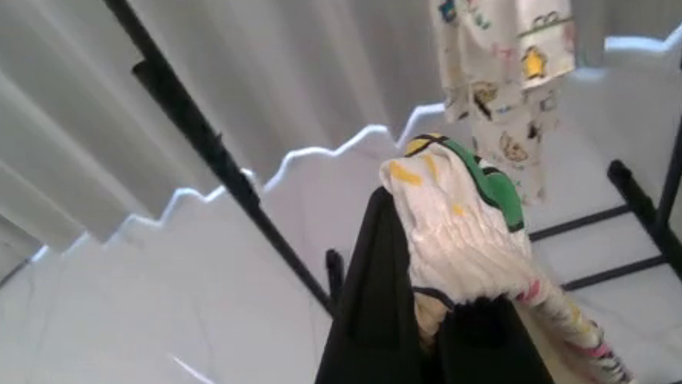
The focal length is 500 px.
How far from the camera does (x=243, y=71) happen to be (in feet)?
4.213

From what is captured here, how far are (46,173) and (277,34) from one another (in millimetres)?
724

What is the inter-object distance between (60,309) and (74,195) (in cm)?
32.7

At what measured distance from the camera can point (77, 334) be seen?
4.440ft

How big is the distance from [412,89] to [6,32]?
0.951 meters

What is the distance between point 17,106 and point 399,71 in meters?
0.935

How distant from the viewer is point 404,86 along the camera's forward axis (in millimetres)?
1358

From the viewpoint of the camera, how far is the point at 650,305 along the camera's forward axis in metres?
0.923

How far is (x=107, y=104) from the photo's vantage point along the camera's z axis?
1.279 metres

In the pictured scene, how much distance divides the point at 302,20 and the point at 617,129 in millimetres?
816

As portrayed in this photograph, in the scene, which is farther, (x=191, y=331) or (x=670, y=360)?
(x=191, y=331)

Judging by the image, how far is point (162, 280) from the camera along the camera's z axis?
1.376 meters

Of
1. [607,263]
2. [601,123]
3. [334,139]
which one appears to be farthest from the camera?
[334,139]

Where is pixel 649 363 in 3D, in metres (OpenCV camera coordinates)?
(0.559, 0.311, 0.863)

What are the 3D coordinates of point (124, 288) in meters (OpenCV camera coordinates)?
(-0.597, 0.268, 1.401)

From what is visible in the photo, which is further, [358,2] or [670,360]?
[358,2]

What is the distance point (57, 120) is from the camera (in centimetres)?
124.5

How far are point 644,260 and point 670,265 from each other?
0.046 m

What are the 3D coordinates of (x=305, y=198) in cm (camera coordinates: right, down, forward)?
(-9.7, 1.7, 140.0)

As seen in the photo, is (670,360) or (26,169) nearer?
(670,360)

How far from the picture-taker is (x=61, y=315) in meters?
1.411

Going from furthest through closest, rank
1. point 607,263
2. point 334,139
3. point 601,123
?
point 334,139, point 601,123, point 607,263

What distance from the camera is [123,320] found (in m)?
1.332
